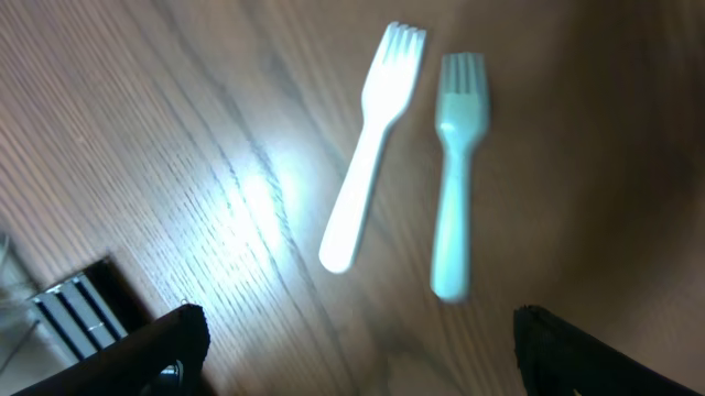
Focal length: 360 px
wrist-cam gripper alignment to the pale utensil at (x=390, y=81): 2cm to the right and 4cm up
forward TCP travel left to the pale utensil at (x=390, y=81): 15cm
